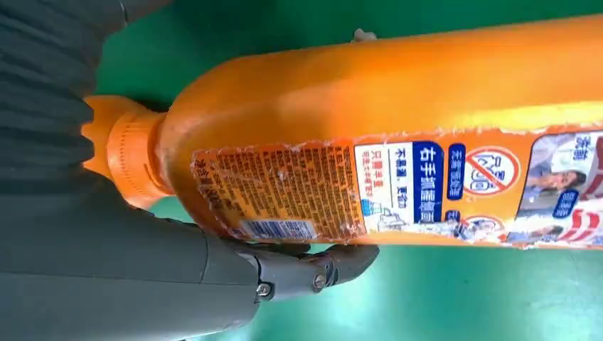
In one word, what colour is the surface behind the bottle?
Green
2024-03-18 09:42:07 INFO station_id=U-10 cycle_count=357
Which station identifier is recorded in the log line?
The recorded station identifier is U-10.
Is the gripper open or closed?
Partly closed around the bottle.
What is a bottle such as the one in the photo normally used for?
It is normally used for storing and pouring liquid.
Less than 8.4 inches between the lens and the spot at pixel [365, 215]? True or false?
True.
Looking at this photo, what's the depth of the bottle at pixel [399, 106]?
The camera is 3.7 inches from the bottle at pixel [399, 106].
